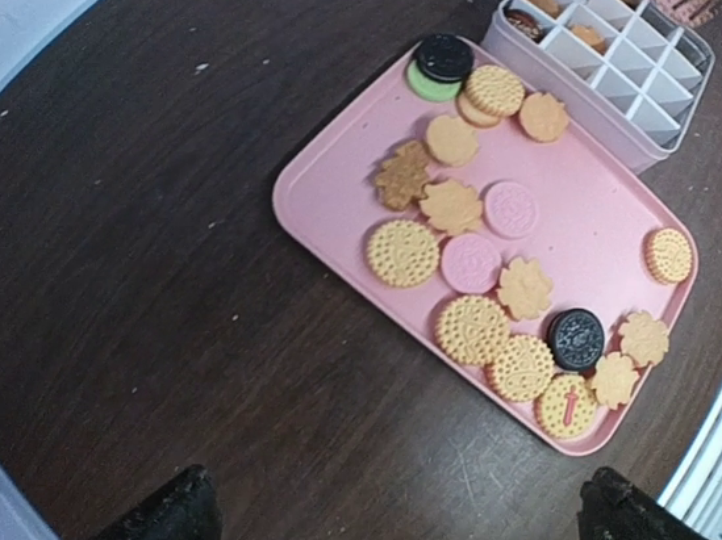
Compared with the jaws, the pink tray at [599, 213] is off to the right.
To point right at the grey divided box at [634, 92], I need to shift 7 inches to the right and 4 inches up.
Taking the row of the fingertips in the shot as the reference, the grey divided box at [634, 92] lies above it.
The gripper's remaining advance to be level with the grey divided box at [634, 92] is 11 inches.
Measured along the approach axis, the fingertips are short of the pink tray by 10 inches.
